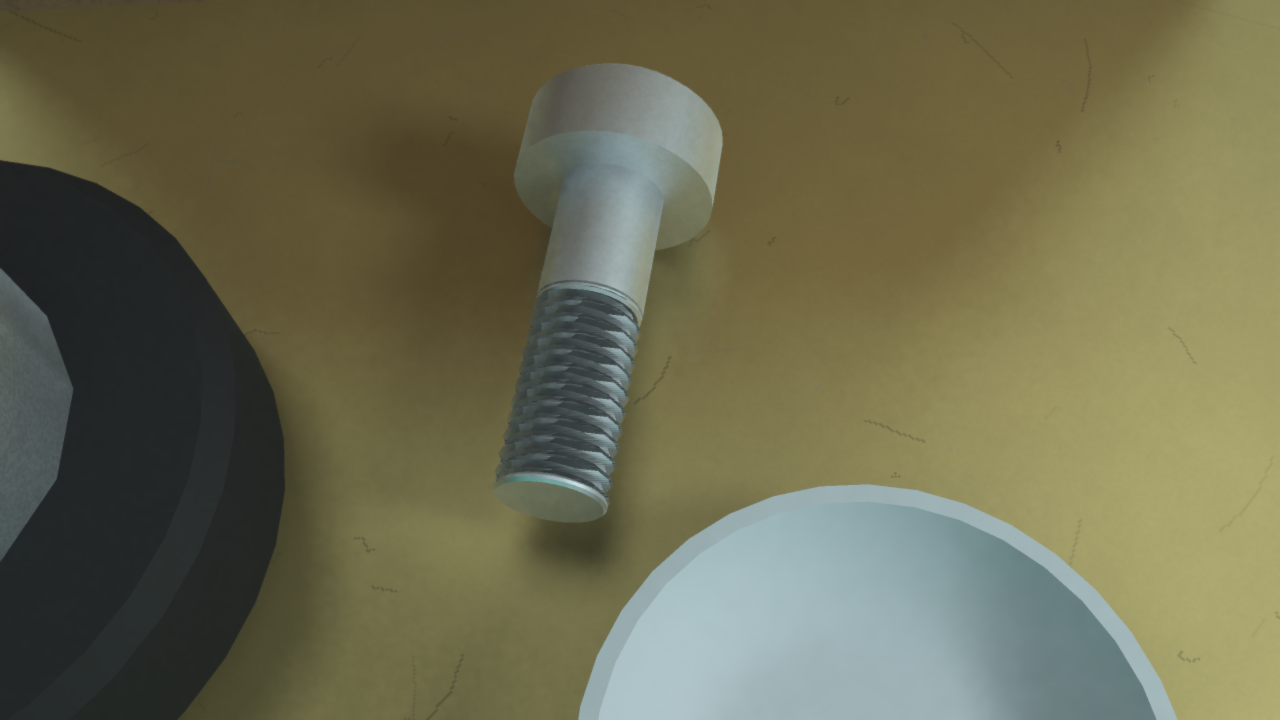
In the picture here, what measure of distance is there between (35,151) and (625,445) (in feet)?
0.480

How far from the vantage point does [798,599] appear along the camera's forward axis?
19.3 centimetres

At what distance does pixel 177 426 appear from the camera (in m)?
0.179

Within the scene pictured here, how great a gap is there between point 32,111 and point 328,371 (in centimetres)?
9.9

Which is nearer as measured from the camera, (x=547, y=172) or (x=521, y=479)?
(x=521, y=479)

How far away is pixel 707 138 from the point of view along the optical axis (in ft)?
0.694

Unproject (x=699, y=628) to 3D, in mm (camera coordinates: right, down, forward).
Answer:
(10, 44, 188)

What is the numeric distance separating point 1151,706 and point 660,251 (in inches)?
4.75

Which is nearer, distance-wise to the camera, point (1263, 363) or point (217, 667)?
point (217, 667)

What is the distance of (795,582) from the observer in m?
0.193

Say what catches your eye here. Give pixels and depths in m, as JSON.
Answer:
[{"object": "bolt", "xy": [597, 268], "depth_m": 0.199}]

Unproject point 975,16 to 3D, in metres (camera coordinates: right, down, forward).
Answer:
(0.076, -0.078, 0.261)

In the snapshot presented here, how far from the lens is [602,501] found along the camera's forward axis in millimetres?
186

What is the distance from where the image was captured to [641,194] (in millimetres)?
208

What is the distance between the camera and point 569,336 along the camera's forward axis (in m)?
0.194

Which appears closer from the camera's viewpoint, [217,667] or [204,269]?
[217,667]

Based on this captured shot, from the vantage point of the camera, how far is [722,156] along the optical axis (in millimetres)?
245

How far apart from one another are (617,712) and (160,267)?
0.105 meters
